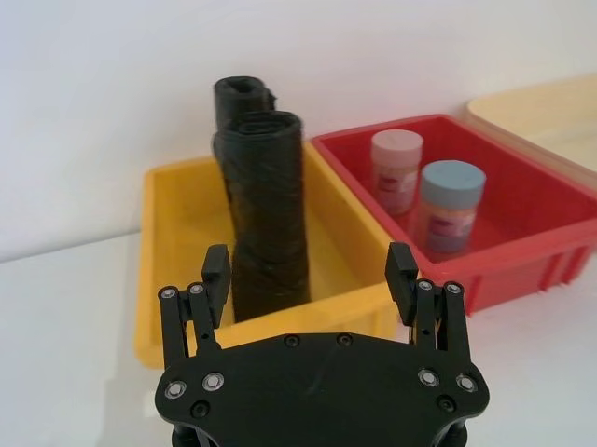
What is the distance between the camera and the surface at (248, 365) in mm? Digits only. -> 108
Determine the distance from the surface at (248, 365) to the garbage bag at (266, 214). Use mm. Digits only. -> 131
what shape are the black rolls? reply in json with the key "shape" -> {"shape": "cylindrical"}
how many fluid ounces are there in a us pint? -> there are 16 fluid ounces in a us pint.
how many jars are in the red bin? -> two jars
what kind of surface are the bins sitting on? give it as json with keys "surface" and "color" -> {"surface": "flat tabletop or counter", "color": "white"}
